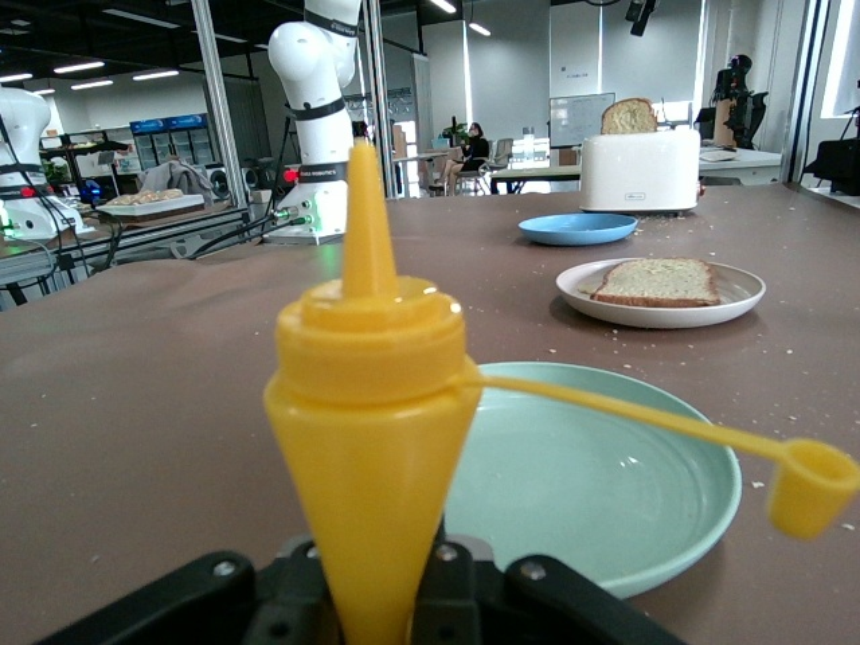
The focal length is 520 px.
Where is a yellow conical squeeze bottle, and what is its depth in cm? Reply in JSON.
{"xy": [368, 415], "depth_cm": 8.7}
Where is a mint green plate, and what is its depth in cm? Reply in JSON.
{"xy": [613, 496], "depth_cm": 25.9}
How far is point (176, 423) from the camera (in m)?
0.375
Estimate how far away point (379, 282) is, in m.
0.092
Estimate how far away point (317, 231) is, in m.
1.051
